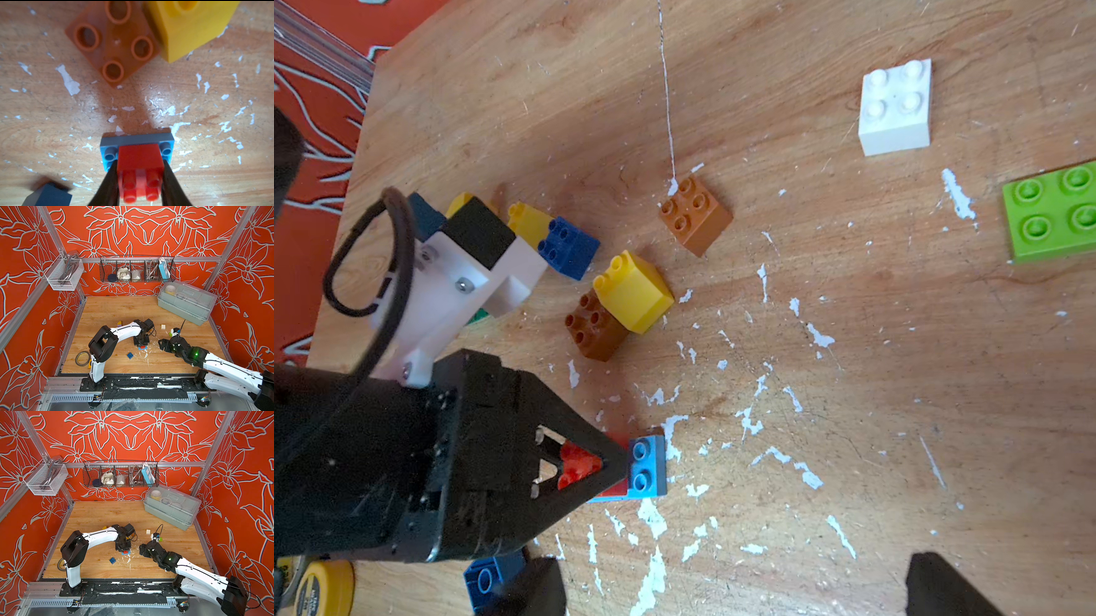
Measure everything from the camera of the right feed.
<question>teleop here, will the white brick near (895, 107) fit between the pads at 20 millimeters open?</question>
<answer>nope</answer>
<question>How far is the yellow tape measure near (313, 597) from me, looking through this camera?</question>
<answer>approximately 359 millimeters</answer>
